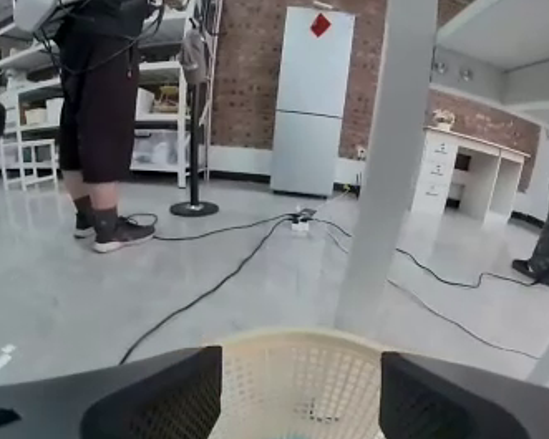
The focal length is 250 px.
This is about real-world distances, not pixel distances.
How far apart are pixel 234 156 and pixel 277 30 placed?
4.548 ft

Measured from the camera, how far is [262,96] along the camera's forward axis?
8.076ft

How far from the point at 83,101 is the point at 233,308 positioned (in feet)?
2.849

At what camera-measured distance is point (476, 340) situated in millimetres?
543

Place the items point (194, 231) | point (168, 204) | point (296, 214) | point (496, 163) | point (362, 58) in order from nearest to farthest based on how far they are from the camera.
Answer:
1. point (194, 231)
2. point (296, 214)
3. point (168, 204)
4. point (496, 163)
5. point (362, 58)

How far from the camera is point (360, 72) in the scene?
7.432 ft

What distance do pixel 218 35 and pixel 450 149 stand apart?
2.510m

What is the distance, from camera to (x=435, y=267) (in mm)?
990

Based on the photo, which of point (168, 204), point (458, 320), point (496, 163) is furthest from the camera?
point (496, 163)

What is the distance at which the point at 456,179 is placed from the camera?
2.314 meters

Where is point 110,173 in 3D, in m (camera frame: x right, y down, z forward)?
(-0.595, -0.171, 0.831)

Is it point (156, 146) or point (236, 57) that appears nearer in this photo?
point (156, 146)

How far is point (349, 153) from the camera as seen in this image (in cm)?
252.9

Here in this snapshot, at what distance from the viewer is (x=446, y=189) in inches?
76.28

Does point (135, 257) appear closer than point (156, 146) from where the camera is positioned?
Yes

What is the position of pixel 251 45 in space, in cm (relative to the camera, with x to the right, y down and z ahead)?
(-26.5, -178.7, 231.2)

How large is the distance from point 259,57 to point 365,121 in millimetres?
1275

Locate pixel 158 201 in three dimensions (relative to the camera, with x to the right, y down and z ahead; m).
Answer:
(-0.816, -0.132, 1.702)

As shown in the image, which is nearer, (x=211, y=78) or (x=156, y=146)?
(x=156, y=146)

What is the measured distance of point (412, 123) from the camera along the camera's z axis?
22.3 centimetres

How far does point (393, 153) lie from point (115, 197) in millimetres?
1013

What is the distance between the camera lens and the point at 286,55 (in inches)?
69.77

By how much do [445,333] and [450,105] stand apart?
2.673 metres
